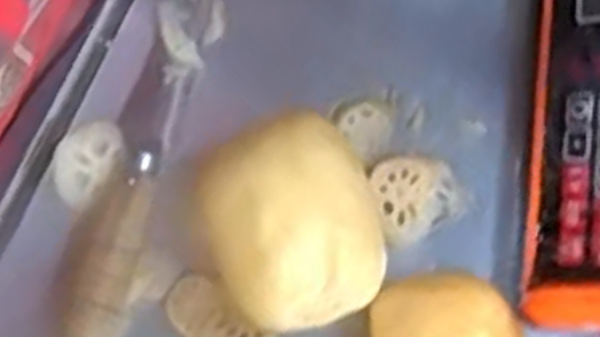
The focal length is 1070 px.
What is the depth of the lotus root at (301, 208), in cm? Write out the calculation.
Endpoints: (290, 111), (290, 332)
Physical span: about 10.2 cm
Span in the image = 332 - 111 = 221 px
Depth = focal length * physical span / span in the image = 1070 * 10.2 / 221 = 49.4 cm
